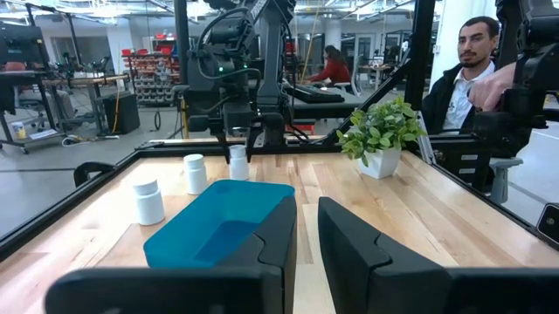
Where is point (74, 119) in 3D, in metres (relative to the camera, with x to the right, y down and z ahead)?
(-2.649, -0.525, 3.576)

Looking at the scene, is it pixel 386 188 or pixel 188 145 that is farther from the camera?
pixel 188 145

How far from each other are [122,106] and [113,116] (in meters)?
0.18

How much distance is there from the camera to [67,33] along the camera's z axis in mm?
3741

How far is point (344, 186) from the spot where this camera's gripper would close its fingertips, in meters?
0.49

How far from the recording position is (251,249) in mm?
65

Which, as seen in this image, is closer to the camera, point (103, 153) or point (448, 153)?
point (448, 153)

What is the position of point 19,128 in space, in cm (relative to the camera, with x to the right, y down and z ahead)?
(-299.1, -35.9, 319.0)

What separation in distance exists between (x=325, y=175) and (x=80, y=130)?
4173 millimetres

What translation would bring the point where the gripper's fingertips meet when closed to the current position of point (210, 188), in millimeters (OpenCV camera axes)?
(-116, 24, 313)

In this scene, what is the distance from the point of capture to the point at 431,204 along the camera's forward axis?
50.6 cm

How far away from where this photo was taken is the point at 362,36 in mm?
3871

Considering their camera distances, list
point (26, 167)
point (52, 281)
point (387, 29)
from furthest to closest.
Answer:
point (387, 29)
point (26, 167)
point (52, 281)

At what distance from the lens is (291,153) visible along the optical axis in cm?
77.5

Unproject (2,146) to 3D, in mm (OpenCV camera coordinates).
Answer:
(-3244, -162, 3248)

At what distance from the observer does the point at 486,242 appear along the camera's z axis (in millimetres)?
406

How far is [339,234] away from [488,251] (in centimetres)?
42.1

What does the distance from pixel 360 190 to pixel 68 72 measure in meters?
4.06

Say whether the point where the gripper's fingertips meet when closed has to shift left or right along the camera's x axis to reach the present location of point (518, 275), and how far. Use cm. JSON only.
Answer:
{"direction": "right", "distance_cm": 1.9}

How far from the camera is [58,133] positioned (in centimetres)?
334.0

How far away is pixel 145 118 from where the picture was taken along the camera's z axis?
4.17m

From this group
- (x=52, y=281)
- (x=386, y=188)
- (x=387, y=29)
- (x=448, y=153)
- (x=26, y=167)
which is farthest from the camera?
(x=387, y=29)

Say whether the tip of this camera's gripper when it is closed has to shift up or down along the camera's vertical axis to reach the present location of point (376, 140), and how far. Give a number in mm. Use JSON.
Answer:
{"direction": "up", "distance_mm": 58}

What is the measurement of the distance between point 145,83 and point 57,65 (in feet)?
3.45

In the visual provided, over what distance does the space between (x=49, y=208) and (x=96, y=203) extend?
0.230ft

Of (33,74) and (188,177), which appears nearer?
(188,177)

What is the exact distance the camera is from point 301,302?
1.026 feet
